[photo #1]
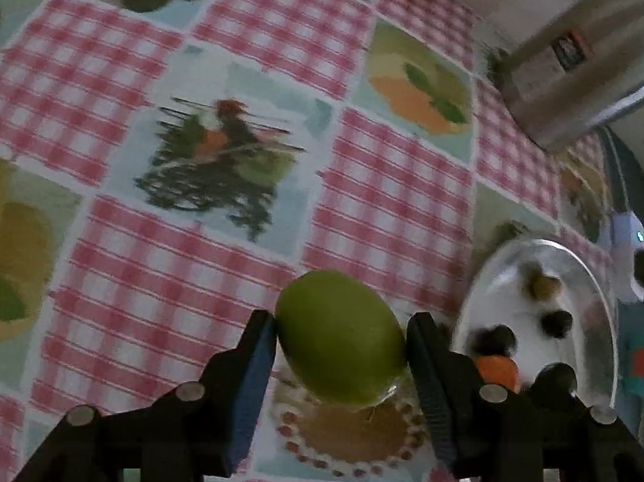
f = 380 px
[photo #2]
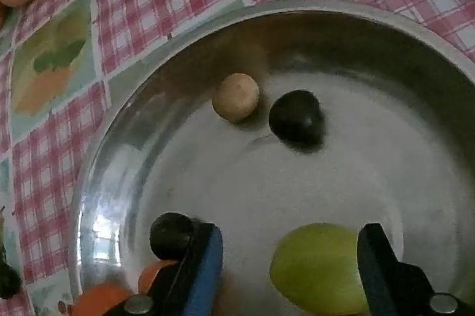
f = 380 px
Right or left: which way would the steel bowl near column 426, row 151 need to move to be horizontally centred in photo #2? left
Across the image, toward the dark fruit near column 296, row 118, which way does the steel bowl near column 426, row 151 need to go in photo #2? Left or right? left
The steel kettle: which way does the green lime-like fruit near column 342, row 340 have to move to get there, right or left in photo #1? right
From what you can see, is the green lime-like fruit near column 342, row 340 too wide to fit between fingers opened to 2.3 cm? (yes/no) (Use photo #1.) yes
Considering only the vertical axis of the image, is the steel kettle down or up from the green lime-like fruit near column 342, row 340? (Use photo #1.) up
